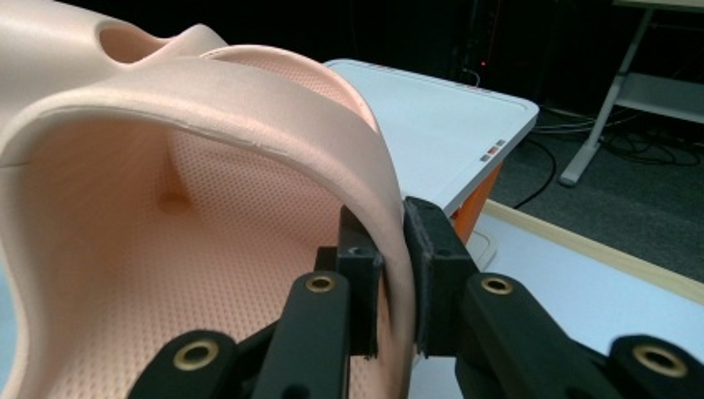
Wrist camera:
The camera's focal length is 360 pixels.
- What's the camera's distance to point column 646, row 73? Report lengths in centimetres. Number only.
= 154.2
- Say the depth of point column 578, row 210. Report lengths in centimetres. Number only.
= 144.9
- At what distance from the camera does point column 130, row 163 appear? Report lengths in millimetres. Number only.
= 140
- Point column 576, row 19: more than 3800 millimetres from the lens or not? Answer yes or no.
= no
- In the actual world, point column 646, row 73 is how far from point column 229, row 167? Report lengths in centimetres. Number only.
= 198.7
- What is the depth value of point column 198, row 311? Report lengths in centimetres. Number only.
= 14.5
